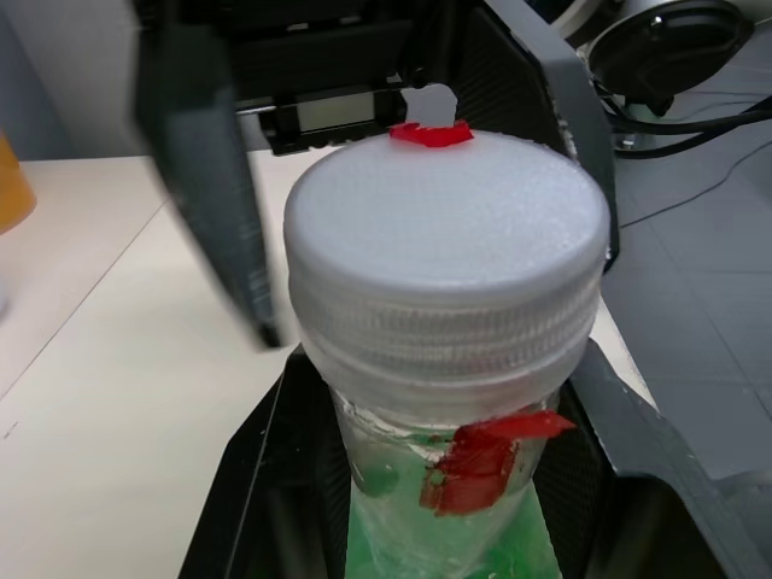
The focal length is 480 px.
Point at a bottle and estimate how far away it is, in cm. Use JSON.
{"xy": [430, 367], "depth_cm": 5.1}
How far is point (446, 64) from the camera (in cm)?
10.5
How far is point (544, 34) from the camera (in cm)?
8.1
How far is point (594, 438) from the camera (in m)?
0.058
